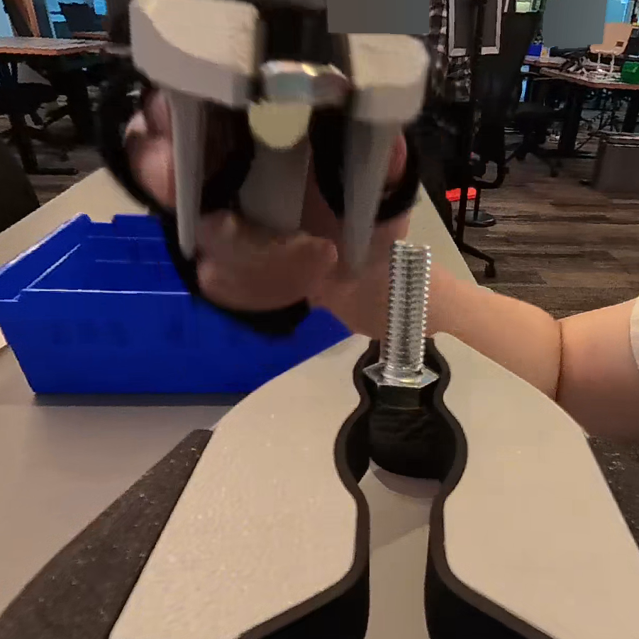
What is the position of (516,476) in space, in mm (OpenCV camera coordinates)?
(31, 24, 81)

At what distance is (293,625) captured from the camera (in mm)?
63

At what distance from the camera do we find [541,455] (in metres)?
0.085

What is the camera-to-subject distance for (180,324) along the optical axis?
489mm

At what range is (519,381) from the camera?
0.341ft

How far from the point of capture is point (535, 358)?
0.376 metres

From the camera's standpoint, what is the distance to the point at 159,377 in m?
0.520

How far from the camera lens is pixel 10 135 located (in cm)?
485.3

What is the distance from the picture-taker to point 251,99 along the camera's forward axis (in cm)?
10.6

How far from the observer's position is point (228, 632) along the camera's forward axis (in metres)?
0.063
